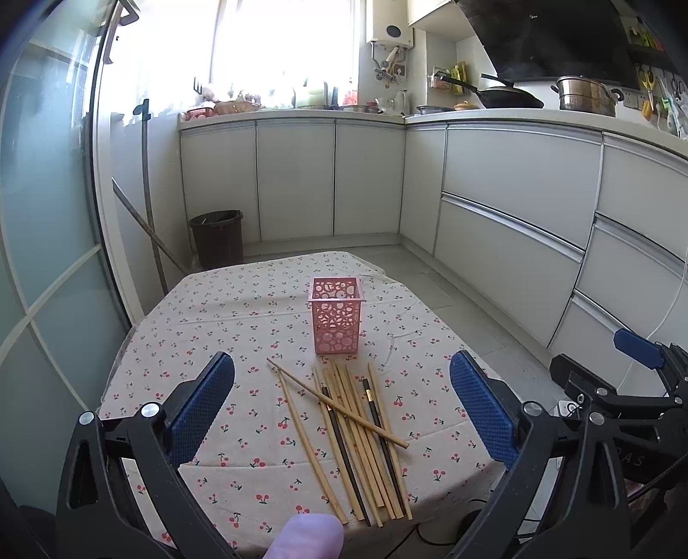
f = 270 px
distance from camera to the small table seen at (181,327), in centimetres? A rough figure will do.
45
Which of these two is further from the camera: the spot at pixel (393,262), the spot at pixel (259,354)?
spot at pixel (393,262)
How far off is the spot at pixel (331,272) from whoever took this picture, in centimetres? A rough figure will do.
66
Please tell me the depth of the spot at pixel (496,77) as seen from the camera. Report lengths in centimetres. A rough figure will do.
83
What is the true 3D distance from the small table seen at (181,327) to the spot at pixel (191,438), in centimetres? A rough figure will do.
47
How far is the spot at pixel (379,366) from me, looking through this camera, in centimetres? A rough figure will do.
39
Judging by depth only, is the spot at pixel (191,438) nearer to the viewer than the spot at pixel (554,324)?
Yep.
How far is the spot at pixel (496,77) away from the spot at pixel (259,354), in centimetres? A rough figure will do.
146
